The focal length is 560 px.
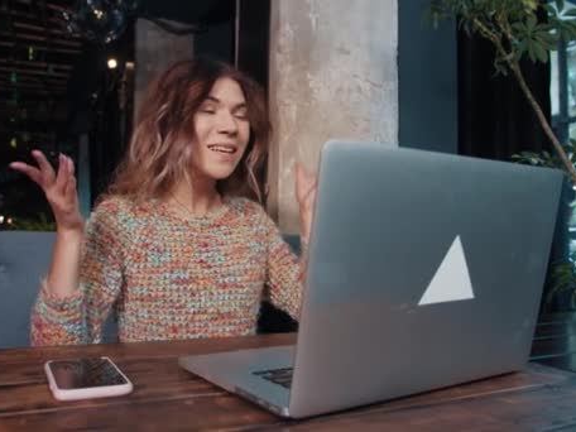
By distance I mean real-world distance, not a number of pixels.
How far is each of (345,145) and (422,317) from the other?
0.69ft

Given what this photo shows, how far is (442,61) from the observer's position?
367cm

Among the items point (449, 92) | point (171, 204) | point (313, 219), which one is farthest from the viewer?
point (449, 92)

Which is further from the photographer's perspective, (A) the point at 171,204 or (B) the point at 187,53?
(B) the point at 187,53

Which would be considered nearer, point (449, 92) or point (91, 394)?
point (91, 394)

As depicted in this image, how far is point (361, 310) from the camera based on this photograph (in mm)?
521

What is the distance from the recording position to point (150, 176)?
136 cm

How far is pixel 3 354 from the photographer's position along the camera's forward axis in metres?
0.82

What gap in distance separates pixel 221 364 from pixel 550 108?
3281 millimetres

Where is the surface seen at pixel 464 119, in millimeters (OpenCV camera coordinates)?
(1123, -616, 3550)

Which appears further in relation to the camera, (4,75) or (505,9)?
(4,75)

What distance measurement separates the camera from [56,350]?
33.4 inches

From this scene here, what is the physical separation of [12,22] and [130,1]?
2.06 meters

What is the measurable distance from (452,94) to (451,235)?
336 centimetres

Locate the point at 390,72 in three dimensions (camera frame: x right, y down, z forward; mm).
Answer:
(378, -527, 2048)

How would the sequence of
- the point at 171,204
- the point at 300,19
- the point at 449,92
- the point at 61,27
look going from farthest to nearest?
the point at 61,27
the point at 449,92
the point at 300,19
the point at 171,204

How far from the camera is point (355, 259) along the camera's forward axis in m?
0.51

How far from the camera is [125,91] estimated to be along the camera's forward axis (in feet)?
14.3

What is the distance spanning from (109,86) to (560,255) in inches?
149

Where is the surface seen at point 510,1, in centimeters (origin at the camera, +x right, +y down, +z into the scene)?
(84, -81, 211)

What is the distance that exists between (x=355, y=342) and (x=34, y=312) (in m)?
0.74

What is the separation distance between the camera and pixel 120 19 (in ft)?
9.25

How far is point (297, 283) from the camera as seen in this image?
1.40m
